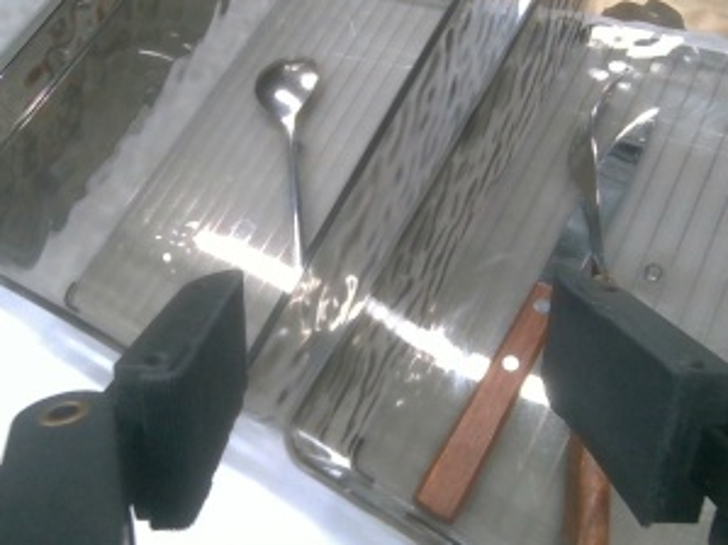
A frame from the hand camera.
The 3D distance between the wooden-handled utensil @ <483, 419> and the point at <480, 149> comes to 102mm.
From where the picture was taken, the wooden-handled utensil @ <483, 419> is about 201mm away.
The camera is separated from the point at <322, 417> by 160mm.
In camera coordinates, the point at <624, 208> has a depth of 234mm.
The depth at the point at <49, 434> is 61mm.
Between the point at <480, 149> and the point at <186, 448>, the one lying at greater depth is the point at <480, 149>.
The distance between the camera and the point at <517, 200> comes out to 243mm.
